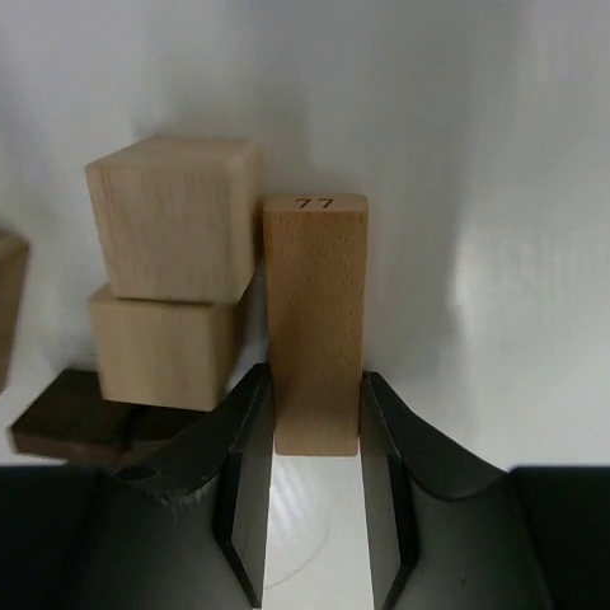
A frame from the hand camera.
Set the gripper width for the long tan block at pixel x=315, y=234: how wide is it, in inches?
0.9 in
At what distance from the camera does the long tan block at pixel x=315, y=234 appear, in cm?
11.2 cm
